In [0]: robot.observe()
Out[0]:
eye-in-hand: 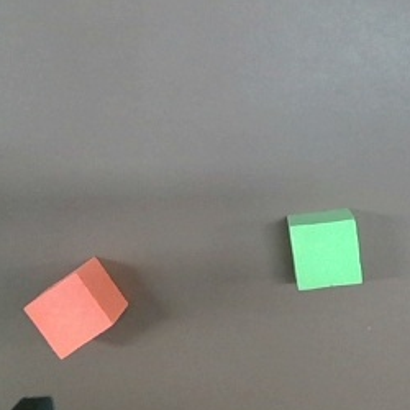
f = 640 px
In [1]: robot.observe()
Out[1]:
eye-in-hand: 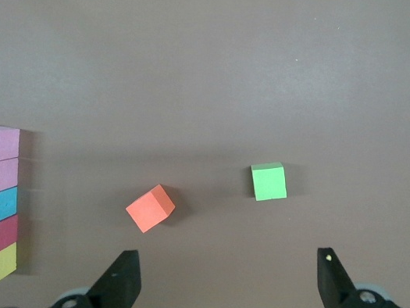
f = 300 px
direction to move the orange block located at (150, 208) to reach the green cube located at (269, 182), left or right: right
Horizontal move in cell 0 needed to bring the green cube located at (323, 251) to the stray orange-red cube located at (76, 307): left.
